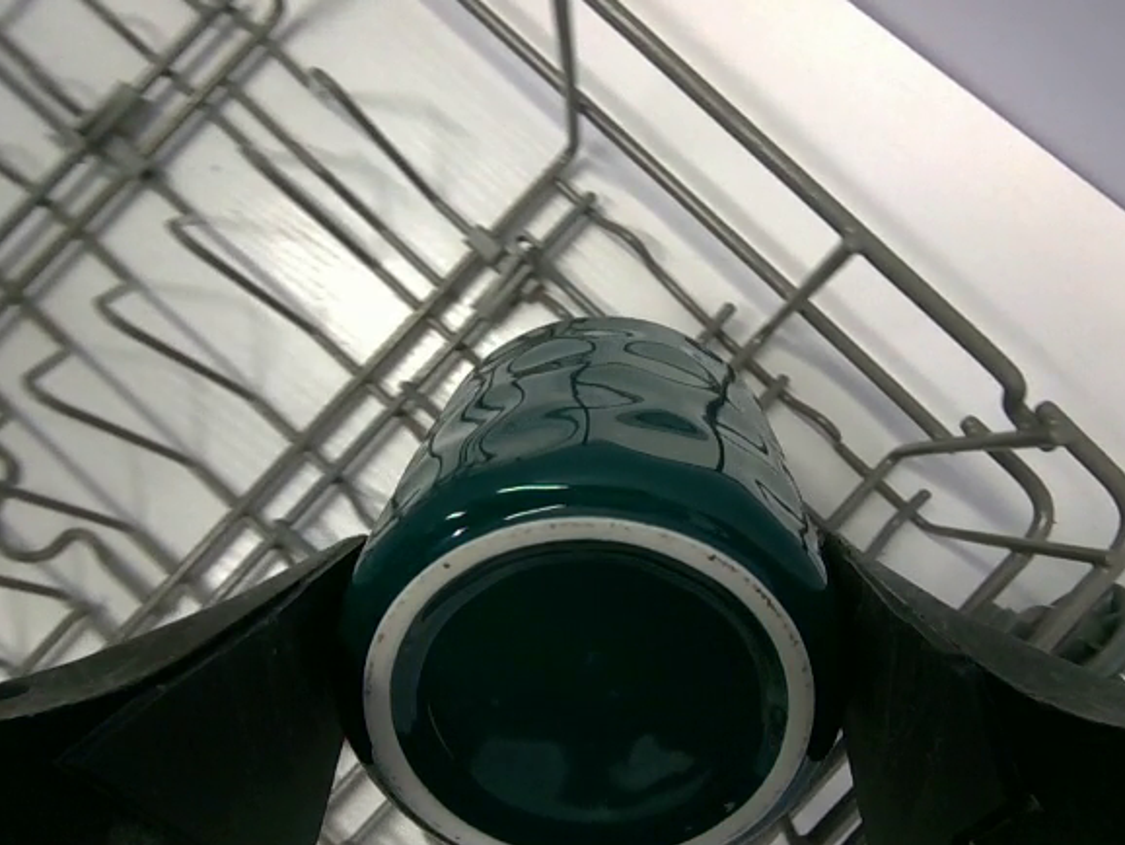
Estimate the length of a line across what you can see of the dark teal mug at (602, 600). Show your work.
Physical size ≈ 7.0 cm
Endpoints: (345, 614), (830, 589)
Size in pixels = √((830 - 345)² + (614 - 589)²) = 486 px
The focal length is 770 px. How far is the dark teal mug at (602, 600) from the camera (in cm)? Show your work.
Distance = focal length · physical size / size in pixels = 770 · 7.0 / 486 = 11.1 cm
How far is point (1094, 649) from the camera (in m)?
0.175
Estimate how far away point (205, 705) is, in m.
0.086
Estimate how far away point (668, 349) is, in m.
0.161
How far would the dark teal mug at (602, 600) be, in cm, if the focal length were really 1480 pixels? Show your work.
Distance = focal length · physical size / size in pixels = 1480 · 7.0 / 486 = 21.3 cm
